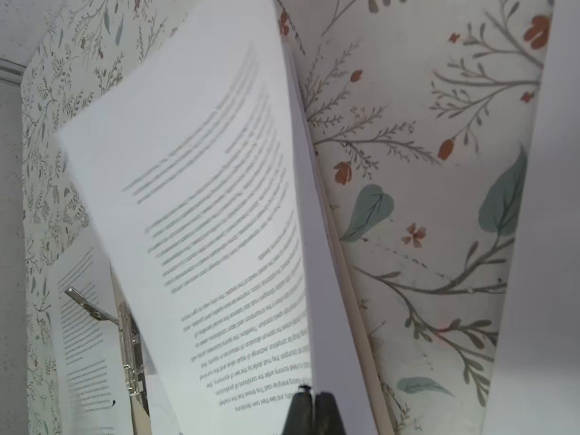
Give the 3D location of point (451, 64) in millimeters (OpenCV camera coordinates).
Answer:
(71, -62, 134)

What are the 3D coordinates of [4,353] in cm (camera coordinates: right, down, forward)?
(-51.1, 23.2, 60.5)

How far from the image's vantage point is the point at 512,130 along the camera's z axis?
11.8cm

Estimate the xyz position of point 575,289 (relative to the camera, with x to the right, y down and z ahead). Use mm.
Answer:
(101, 24, 103)

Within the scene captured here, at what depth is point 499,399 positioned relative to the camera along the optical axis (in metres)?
0.116

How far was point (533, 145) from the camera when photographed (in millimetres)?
113

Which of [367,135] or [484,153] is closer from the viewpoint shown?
[484,153]

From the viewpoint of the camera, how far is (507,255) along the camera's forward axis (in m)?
0.118

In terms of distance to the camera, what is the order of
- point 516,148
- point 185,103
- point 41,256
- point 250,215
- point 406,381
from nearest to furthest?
1. point 516,148
2. point 406,381
3. point 250,215
4. point 185,103
5. point 41,256

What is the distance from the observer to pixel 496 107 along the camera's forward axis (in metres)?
0.122

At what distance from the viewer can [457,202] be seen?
0.428 feet

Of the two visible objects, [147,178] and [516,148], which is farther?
[147,178]

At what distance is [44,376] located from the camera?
50.0 centimetres

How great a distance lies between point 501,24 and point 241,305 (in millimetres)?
177

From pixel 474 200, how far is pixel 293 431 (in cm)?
10.7

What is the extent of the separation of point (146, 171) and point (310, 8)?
0.145m

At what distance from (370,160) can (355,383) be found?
10.3cm

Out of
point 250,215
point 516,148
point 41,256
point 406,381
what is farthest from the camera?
point 41,256

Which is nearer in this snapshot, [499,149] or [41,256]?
[499,149]

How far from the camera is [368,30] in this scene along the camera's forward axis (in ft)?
0.531

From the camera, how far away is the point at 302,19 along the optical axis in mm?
190

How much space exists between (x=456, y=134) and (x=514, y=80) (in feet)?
0.088
